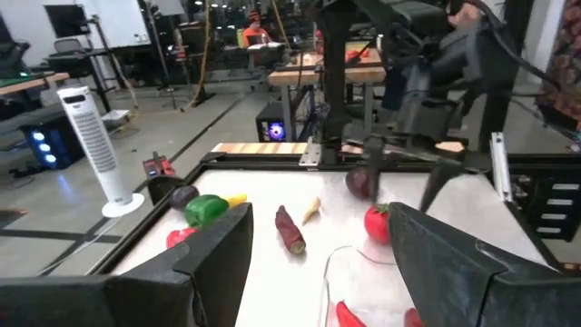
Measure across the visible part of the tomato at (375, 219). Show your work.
Actual size ≈ 6.6 cm
Edge pixels: (375, 205), (376, 243)
Size in the image = √((376 − 375)² + (243 − 205)²) = 38 px
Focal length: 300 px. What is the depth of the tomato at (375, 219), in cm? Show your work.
Depth = focal length × actual size / size in the image = 300 × 6.6 / 38 = 52.1 cm
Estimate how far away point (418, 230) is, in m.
0.08
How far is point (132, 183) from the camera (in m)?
2.64
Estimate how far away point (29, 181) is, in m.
2.87
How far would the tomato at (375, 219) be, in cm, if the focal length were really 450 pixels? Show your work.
Depth = focal length × actual size / size in the image = 450 × 6.6 / 38 = 78.2 cm
